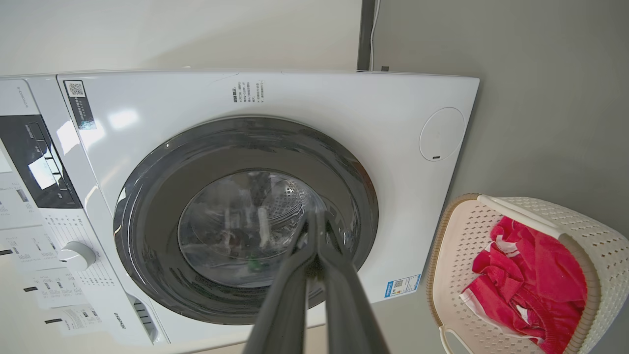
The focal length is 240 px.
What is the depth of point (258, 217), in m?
0.506
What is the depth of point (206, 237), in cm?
47.6
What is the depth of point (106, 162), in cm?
34.3
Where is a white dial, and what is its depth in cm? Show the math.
Location: (77, 256)
Edges: (65, 245), (87, 267)
Size in pixels = sqrt((87 - 65)^2 + (267 - 245)^2) = 31 px
Actual size: about 4.8 cm
Depth = focal length * actual size / size in pixels = 240 * 4.8 / 31 = 37.2 cm
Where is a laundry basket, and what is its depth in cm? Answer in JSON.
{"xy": [459, 232], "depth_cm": 42.3}
